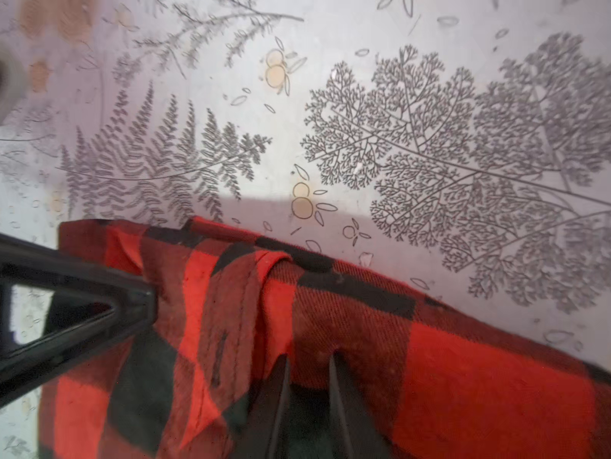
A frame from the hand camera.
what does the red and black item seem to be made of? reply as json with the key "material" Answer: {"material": "fabric"}
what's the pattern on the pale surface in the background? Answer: it has dark fern-like and branching plant prints, with little leaf outlines and yellowish round shapes scattered around.
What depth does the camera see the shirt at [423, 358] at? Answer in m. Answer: 0.082m
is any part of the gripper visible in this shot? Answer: yes, it is
